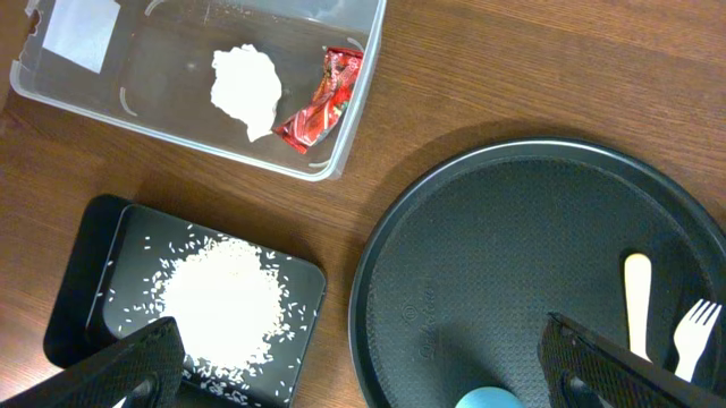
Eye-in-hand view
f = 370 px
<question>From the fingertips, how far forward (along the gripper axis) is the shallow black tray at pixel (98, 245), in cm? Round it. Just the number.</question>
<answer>27</answer>
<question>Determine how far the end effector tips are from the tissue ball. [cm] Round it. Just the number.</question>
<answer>35</answer>
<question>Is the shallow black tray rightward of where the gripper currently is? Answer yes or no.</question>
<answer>No.</answer>
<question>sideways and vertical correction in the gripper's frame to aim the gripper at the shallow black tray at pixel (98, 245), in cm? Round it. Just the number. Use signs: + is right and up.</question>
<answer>[-30, -15]</answer>
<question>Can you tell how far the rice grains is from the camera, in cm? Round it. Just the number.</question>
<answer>40</answer>
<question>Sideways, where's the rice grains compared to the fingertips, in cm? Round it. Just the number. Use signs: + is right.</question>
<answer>-16</answer>
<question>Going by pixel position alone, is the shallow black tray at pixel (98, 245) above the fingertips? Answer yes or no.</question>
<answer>Yes.</answer>
